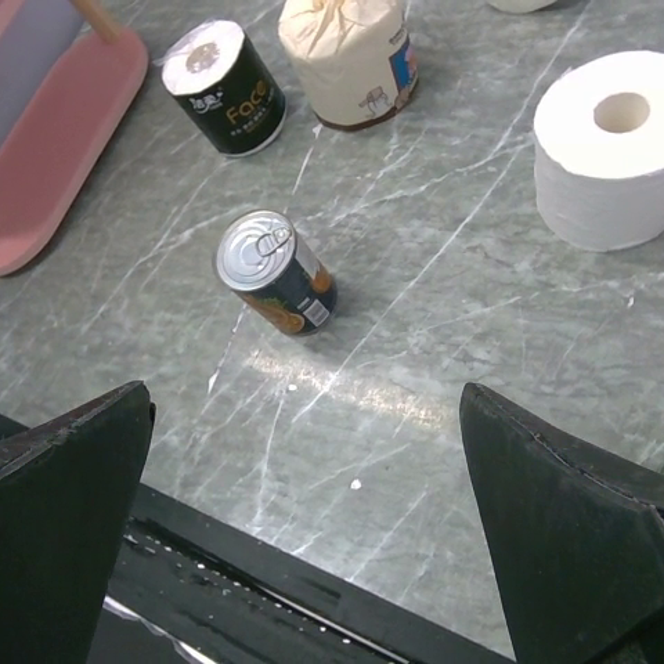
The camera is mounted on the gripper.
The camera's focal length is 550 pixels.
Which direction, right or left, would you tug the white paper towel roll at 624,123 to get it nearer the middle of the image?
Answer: left
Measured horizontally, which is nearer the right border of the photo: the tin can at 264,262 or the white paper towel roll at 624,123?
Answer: the white paper towel roll
